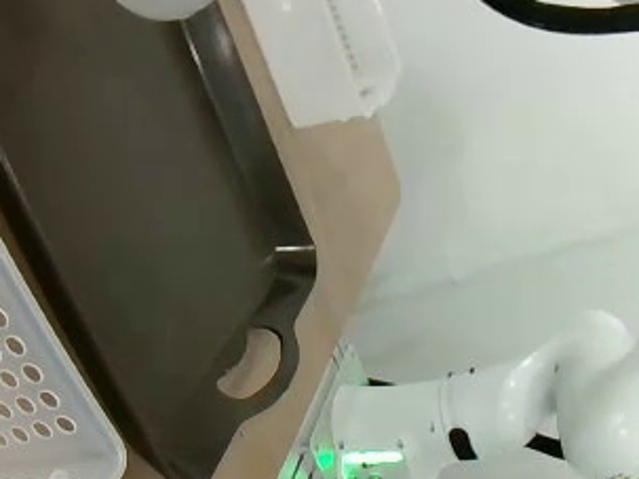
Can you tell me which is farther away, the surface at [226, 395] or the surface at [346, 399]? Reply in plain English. Of the surface at [226, 395] and the surface at [346, 399], the one sitting further away is the surface at [346, 399].
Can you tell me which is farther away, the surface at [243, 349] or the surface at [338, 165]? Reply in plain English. Of the surface at [243, 349] and the surface at [338, 165], the one sitting further away is the surface at [338, 165].
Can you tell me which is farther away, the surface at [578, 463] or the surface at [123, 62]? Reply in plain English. Of the surface at [578, 463] and the surface at [123, 62], the one sitting further away is the surface at [578, 463].
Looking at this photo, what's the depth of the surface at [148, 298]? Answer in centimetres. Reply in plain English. The surface at [148, 298] lies at roughly 43.4 centimeters from the camera.
